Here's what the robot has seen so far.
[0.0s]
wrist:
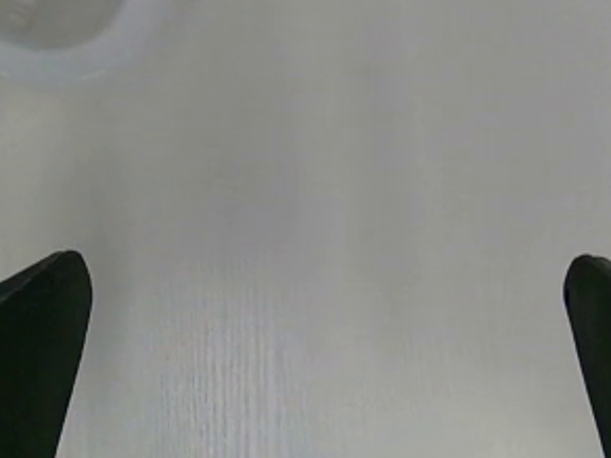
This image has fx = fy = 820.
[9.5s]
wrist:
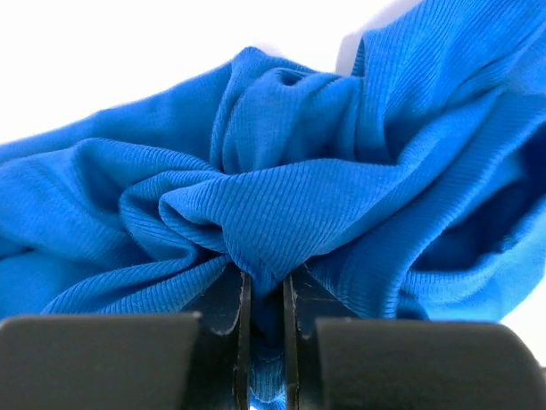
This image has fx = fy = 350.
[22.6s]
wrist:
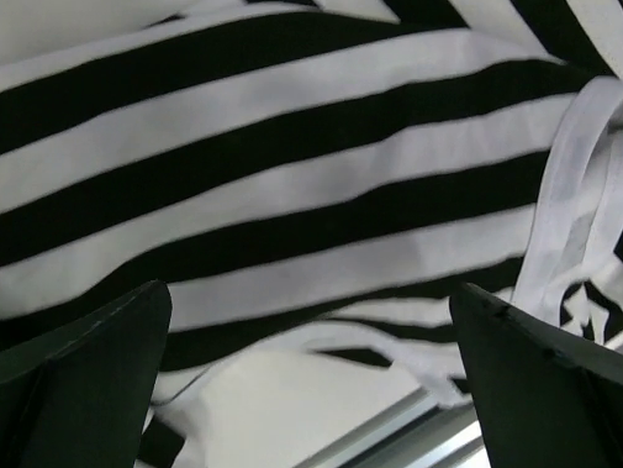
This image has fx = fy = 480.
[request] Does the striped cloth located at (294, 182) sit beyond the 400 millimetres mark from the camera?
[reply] no
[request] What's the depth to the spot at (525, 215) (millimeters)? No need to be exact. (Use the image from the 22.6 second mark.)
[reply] ~172 millimetres
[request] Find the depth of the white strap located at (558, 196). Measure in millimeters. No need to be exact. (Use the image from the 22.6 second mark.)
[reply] ~171 millimetres
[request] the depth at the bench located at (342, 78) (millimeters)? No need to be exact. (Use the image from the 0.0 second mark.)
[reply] ~399 millimetres
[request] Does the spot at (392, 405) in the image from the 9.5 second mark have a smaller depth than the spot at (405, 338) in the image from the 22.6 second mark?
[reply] yes
